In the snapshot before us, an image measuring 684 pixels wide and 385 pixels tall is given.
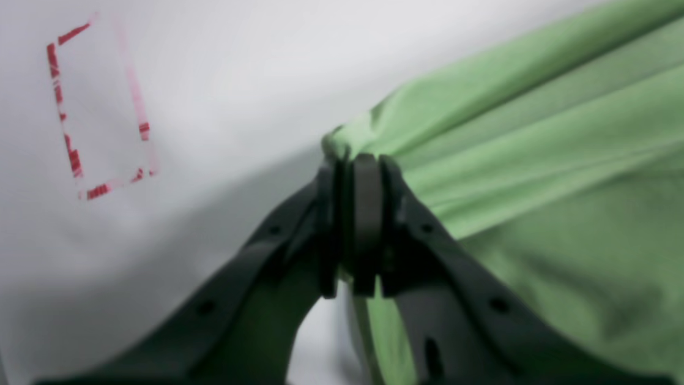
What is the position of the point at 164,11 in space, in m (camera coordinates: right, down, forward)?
(-0.148, -0.151, 0.283)

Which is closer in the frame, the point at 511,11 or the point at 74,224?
the point at 511,11

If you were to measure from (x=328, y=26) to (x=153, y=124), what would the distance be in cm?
16.2

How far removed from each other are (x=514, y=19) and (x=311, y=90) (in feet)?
0.465

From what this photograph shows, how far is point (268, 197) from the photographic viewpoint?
245 millimetres

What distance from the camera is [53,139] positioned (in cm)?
30.7

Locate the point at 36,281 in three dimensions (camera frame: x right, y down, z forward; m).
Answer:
(-0.271, 0.079, 0.302)

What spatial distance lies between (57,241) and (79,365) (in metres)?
0.107

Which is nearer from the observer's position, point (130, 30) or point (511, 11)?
point (511, 11)

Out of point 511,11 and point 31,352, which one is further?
point 31,352

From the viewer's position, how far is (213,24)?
0.884ft

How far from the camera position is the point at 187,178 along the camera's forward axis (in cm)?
26.6

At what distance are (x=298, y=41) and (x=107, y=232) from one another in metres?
0.220

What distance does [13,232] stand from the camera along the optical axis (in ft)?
1.031

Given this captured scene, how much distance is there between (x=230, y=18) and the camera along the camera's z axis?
266mm

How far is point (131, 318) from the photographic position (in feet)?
0.891

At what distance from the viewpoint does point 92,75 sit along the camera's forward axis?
0.300 m

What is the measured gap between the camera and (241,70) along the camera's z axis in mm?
261

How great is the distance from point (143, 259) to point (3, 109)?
0.727ft

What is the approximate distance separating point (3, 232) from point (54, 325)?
10.5 centimetres

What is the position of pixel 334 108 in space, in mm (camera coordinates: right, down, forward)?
(-5, -60, 238)
